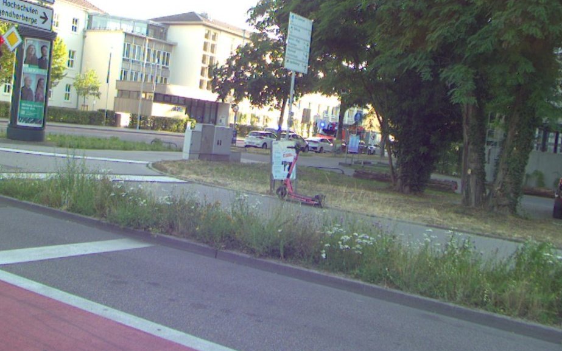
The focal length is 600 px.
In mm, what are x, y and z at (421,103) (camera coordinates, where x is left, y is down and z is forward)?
(-4475, -2297, 20234)

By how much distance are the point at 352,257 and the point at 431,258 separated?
96 centimetres

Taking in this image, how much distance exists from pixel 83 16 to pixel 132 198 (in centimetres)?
6918

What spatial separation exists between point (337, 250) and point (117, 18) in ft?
238

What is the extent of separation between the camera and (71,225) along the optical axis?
892 cm

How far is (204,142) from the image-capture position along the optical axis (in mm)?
23018

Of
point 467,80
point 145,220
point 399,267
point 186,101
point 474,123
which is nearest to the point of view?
point 399,267

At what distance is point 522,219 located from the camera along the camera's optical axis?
1635cm

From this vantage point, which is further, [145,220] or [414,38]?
[414,38]

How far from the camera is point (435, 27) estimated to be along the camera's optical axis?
14.7m

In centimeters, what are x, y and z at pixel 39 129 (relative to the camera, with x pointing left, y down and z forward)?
(971, -173, 2306)

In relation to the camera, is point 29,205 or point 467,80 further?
point 467,80

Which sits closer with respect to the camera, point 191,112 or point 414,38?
point 414,38

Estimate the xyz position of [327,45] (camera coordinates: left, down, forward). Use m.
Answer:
(-1.44, -4.05, 19.62)

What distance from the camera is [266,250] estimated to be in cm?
809

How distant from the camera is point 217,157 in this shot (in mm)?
23883

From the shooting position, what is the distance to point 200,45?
76534 mm

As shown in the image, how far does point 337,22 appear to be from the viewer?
733 inches

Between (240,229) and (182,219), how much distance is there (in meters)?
0.87

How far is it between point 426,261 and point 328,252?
3.90 feet

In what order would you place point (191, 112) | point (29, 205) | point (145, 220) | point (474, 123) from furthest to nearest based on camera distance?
1. point (191, 112)
2. point (474, 123)
3. point (29, 205)
4. point (145, 220)

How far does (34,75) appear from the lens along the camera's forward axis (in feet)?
74.6

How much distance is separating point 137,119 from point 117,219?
50260mm
